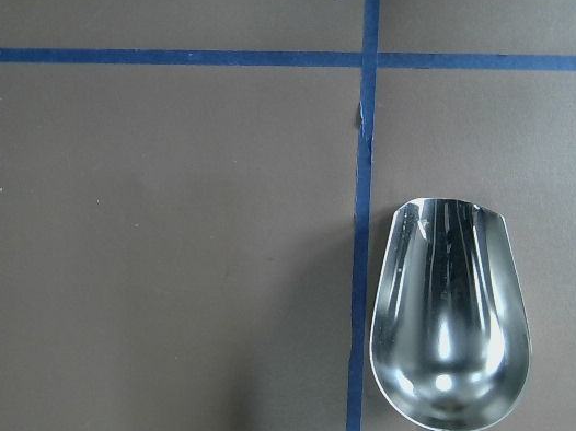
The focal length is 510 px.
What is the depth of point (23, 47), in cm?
35.7
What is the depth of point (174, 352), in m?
0.36
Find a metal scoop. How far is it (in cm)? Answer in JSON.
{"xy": [449, 324], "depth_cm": 32.5}
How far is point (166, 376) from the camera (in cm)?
36.1
